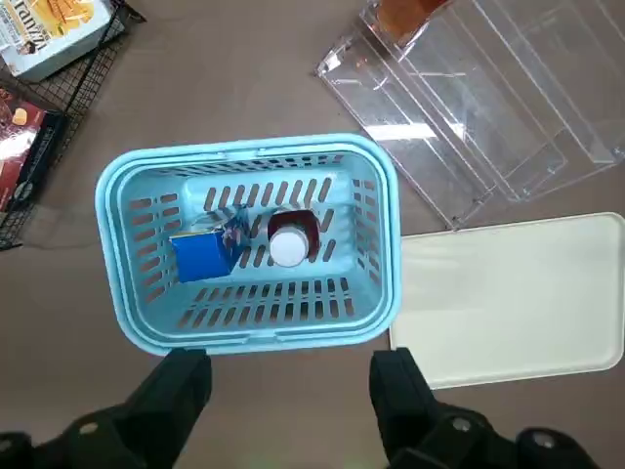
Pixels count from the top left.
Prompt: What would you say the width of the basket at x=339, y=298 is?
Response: 31.9 cm.

